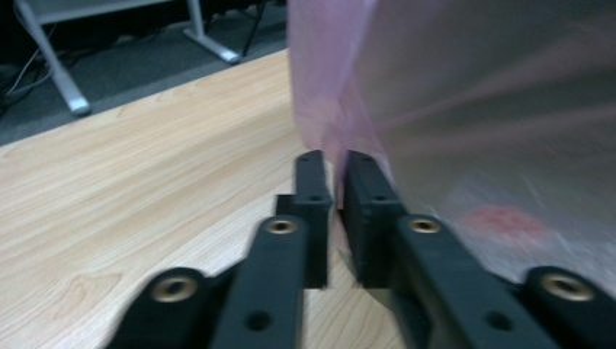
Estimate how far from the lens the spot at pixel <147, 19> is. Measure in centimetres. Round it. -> around 185 cm
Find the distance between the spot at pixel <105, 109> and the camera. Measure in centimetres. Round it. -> around 137 cm
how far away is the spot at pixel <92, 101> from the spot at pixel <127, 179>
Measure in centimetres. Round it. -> around 146 cm
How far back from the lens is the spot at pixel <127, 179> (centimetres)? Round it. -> around 25 cm
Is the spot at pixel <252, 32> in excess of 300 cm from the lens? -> no
